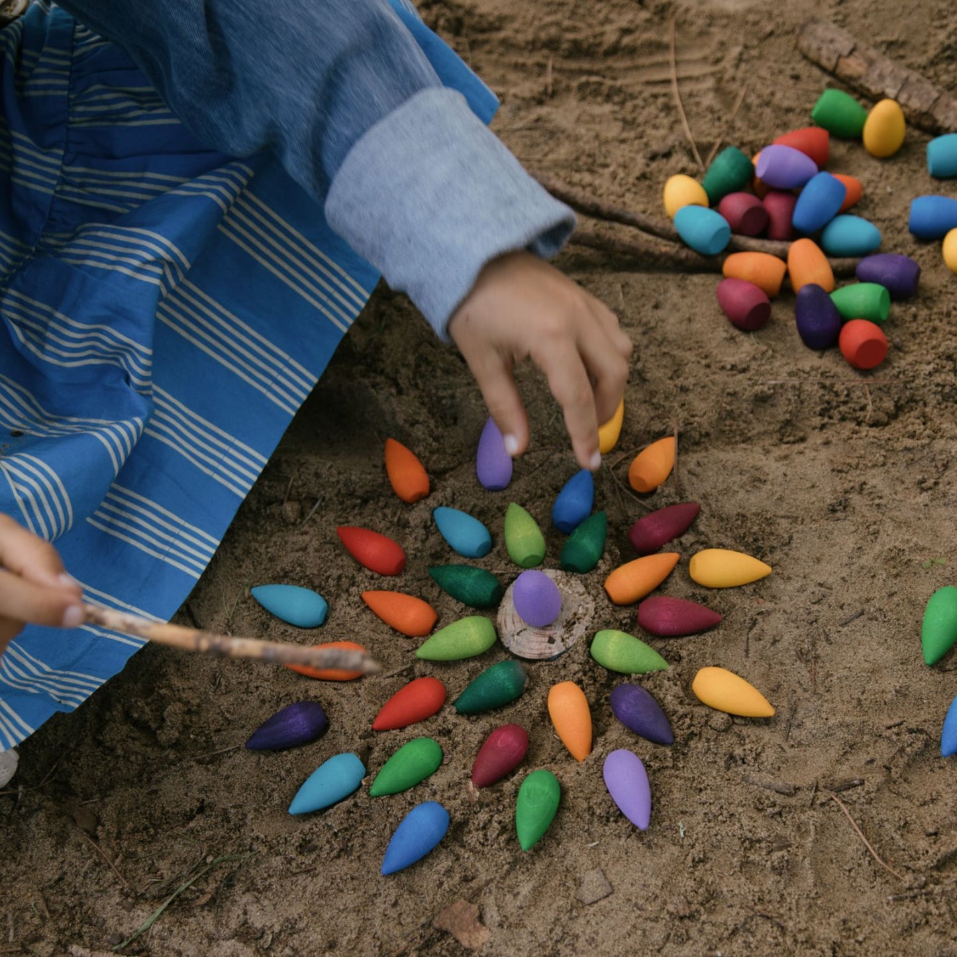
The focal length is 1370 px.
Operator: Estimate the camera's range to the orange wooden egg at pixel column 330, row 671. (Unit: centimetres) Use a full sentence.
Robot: The distance between the lens and the orange wooden egg at pixel column 330, row 671 is 62.5cm.
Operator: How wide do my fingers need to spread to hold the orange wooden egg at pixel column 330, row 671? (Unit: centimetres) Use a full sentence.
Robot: Width-wise, the orange wooden egg at pixel column 330, row 671 comes in at 1.8cm.
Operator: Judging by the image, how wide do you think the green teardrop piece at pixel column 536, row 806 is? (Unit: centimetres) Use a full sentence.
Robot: To grasp the green teardrop piece at pixel column 536, row 806, the gripper must open about 1.7cm.
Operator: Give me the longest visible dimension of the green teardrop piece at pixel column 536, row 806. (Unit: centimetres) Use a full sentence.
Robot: The true length of the green teardrop piece at pixel column 536, row 806, not its pixel size, is 3.4cm.
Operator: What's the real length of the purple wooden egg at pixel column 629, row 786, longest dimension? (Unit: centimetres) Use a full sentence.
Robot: Along its longest axis, the purple wooden egg at pixel column 629, row 786 measures 3.4cm.
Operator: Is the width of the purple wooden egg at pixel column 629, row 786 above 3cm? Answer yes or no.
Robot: no
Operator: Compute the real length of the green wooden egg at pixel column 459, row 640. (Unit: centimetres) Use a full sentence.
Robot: Tip to tip, the green wooden egg at pixel column 459, row 640 measures about 3.8cm.
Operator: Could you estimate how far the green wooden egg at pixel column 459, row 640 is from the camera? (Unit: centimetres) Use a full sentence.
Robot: Along the camera's viewing axis, the green wooden egg at pixel column 459, row 640 is 62.3cm out.
